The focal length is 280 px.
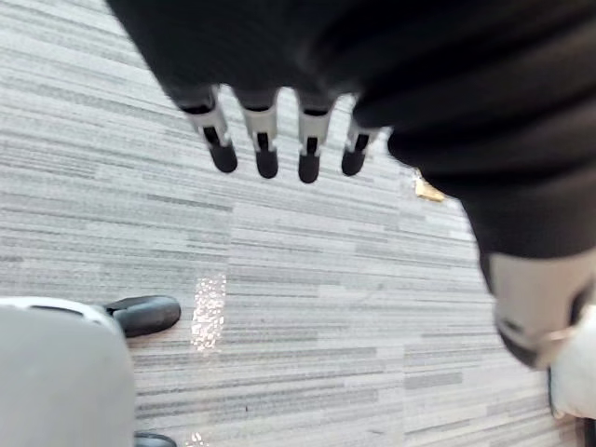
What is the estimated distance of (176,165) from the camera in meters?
0.590

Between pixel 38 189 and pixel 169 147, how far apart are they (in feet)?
0.762

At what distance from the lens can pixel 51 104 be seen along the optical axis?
0.521 m

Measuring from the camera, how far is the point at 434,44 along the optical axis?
90 millimetres

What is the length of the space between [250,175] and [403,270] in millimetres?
488

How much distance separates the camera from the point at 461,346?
0.824m

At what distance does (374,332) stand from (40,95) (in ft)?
2.844

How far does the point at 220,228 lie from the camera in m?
0.605

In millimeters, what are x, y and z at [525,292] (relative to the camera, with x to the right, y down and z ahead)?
(115, 31, 146)

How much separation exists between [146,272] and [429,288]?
726 millimetres

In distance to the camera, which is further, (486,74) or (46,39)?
(46,39)

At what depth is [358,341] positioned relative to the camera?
69.0cm

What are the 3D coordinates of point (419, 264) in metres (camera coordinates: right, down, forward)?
(0.333, 0.094, 0.811)

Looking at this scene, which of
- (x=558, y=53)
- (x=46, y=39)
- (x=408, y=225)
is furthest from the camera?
(x=408, y=225)

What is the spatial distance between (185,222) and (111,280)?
0.549 ft

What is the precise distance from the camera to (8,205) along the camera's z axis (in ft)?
1.551

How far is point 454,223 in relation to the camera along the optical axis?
90.0 centimetres

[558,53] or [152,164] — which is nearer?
[558,53]

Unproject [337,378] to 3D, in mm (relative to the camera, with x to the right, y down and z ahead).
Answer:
(76, 340, 652)

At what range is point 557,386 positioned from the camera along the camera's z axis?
3.042 feet

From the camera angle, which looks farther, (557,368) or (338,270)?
(557,368)

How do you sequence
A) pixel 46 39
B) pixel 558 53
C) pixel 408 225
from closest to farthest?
pixel 558 53
pixel 46 39
pixel 408 225

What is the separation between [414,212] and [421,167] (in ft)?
2.510
